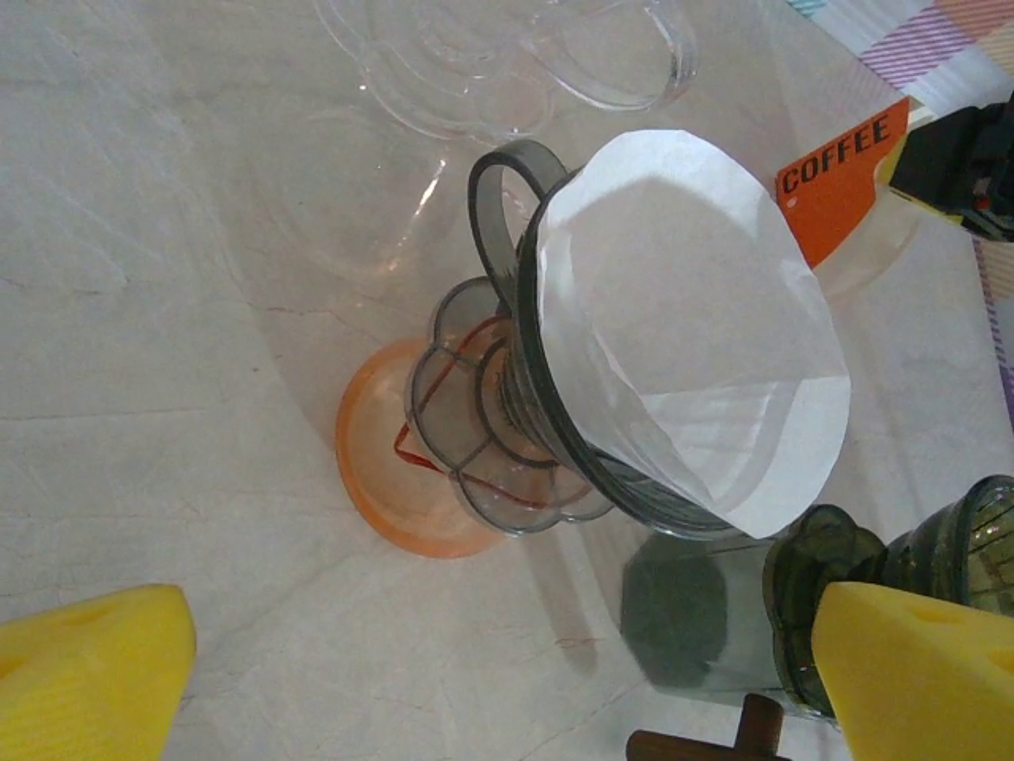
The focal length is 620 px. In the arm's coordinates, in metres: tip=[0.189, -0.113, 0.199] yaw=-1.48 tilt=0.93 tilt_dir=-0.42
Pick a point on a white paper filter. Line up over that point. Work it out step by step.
White paper filter: pixel (682, 317)
Where the gripper would land: (243, 602)
Offset right in the image: about 0.092 m
Offset up in the image: about 0.084 m
Image right, in the arm's axes = (cos(yaw), sin(yaw)) = (cos(-1.48), sin(-1.48)) = (0.091, -0.996)
Image up, in the arm's axes = (-sin(yaw), cos(yaw)) = (0.996, 0.091)
Move = offset right * image right + offset up * image up = 0.092 * (0.091, -0.996) + 0.084 * (0.996, 0.091) = (0.092, -0.084) m
New position = tip + move = (0.189, -0.113) + (0.092, -0.084) = (0.281, -0.197) m
Distance to move = sqrt(0.092^2 + (-0.084)^2) = 0.125 m
Lined up already (within 0.02 m)? 0.125 >= 0.02, so no
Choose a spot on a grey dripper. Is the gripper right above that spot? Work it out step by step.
Grey dripper: pixel (507, 460)
Where the gripper would land: (243, 602)
Offset right in the image: about 0.062 m
Offset up in the image: about 0.046 m
Image right, in the arm's axes = (cos(yaw), sin(yaw)) = (cos(-1.48), sin(-1.48)) = (0.091, -0.996)
Image up, in the arm's axes = (-sin(yaw), cos(yaw)) = (0.996, 0.091)
Move = offset right * image right + offset up * image up = 0.062 * (0.091, -0.996) + 0.046 * (0.996, 0.091) = (0.051, -0.058) m
New position = tip + move = (0.189, -0.113) + (0.051, -0.058) = (0.240, -0.171) m
Distance to move = sqrt(0.051^2 + (-0.058)^2) = 0.077 m
Lined up (within 0.02 m)? 0.077 >= 0.02, so no
